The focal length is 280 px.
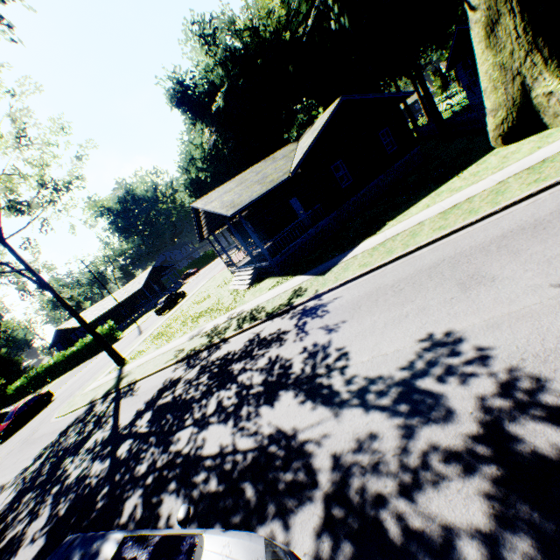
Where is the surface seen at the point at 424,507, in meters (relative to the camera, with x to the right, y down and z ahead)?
(1.69, 2.65, 3.27)

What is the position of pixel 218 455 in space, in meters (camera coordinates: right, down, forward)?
(-1.36, 3.86, 6.17)

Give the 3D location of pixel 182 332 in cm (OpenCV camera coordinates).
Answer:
(-677, 361, 1944)

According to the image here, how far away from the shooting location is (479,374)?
4.23 m

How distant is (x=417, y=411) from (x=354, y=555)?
2.01 meters

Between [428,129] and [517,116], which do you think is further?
[428,129]

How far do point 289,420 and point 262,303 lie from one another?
8210mm

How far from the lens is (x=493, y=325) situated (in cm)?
483

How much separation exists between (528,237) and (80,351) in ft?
176

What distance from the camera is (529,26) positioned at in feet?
33.7

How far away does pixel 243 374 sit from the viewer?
8.69m

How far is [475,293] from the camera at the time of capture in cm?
577

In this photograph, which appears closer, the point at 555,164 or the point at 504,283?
the point at 504,283

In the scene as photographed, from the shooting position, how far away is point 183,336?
1766 centimetres

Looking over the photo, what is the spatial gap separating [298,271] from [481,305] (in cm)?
1014

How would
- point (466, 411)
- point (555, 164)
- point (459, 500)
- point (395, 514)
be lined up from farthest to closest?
point (555, 164)
point (466, 411)
point (395, 514)
point (459, 500)

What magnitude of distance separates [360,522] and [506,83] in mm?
16010

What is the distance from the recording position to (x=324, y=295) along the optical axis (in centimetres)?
1038

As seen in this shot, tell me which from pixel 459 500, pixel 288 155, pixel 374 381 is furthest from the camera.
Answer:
pixel 288 155

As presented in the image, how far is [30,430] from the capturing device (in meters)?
21.1

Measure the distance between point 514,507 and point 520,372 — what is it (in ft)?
5.85

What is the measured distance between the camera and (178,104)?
3228cm

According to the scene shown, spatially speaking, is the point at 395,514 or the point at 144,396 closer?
the point at 395,514
